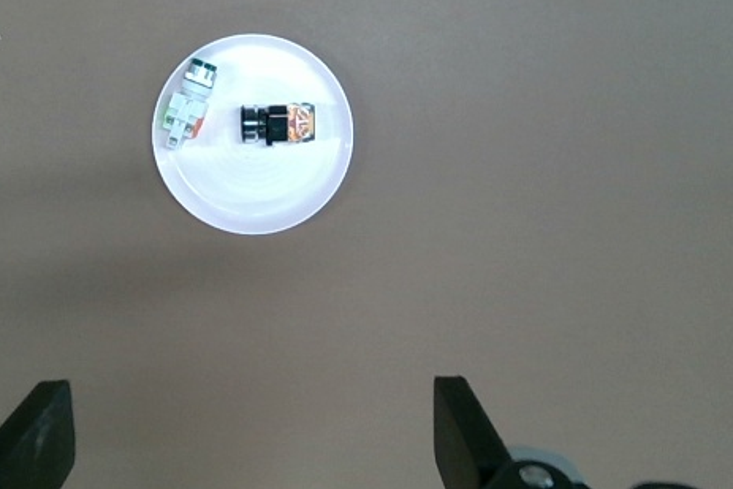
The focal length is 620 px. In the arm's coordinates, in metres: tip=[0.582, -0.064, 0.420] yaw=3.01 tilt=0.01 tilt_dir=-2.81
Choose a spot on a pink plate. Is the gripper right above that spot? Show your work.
Pink plate: at (260, 200)
Going straight down, the gripper lands at: (273, 180)
Error right in the picture ≈ -0.013 m
Error up in the picture ≈ -0.019 m
Picture right, in the arm's axes = (cos(yaw), sin(yaw)) = (cos(3.01), sin(3.01)) = (-0.991, 0.131)
Picture up, in the arm's axes = (-sin(yaw), cos(yaw)) = (-0.131, -0.991)
Move = error right * picture right + error up * picture up = -0.013 * (-0.991, 0.131) + (-0.019) * (-0.131, -0.991) = (0.015, 0.017) m
Goal = tip + move = (0.582, -0.064) + (0.015, 0.017) = (0.597, -0.047) m
Length of the move = sqrt(0.015^2 + 0.017^2) = 0.023 m
Lined up (within 0.02 m)? 0.023 >= 0.02, so no
